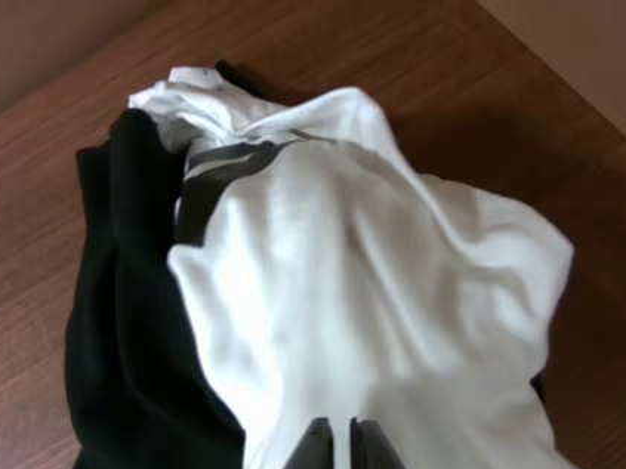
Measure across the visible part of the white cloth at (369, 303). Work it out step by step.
Actual span ≈ 12.4 cm
Opposite edges: (196, 335), (567, 268)
Span in pixels = √((567 - 196)² + (335 - 268)²) = 377 px
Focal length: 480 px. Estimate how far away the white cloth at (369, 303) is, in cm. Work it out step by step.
Depth = focal length × actual span / span in pixels = 480 × 12.4 / 377 = 15.8 cm
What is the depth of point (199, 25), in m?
0.312
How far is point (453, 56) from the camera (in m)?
0.275
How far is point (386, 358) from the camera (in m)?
0.138
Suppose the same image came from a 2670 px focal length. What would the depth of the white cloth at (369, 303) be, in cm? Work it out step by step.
Depth = focal length × actual span / span in pixels = 2670 × 12.4 / 377 = 87.8 cm
